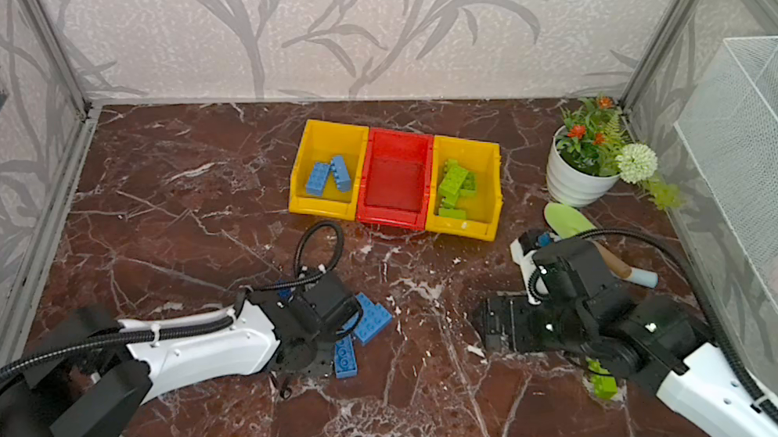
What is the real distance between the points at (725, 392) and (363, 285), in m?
0.55
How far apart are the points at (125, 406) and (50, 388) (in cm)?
7.0
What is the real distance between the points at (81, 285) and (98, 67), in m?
0.47
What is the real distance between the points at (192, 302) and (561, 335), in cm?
57.2
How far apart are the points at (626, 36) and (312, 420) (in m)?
0.94
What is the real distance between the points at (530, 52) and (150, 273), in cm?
85.2
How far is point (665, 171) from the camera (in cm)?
116.2
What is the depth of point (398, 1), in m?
1.09
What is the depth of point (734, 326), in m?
0.96
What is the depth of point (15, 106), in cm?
104.3
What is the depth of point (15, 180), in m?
1.03
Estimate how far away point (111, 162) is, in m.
1.14
